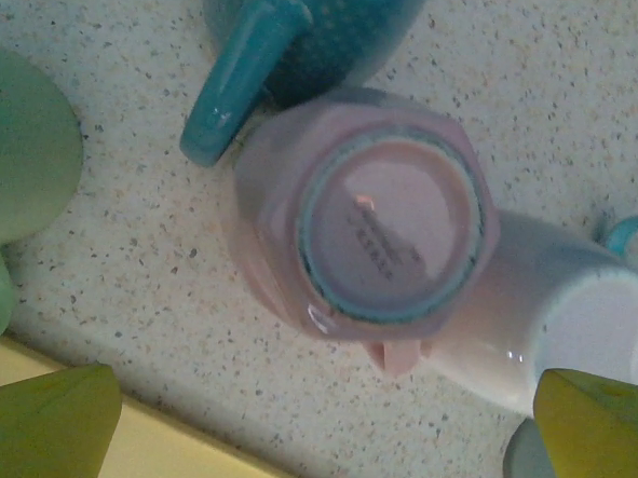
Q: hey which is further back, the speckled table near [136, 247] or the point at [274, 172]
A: The speckled table near [136, 247]
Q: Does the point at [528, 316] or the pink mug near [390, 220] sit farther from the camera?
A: The point at [528, 316]
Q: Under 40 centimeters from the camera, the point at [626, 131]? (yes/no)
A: Yes
